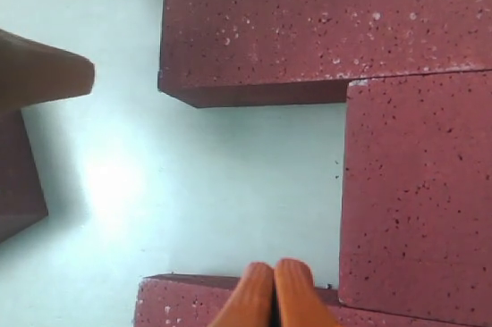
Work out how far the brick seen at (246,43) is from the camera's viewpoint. 270 mm
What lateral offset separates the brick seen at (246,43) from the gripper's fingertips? left 17 mm
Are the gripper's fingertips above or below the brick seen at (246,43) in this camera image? below
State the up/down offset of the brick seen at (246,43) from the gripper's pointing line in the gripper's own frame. up 54 mm
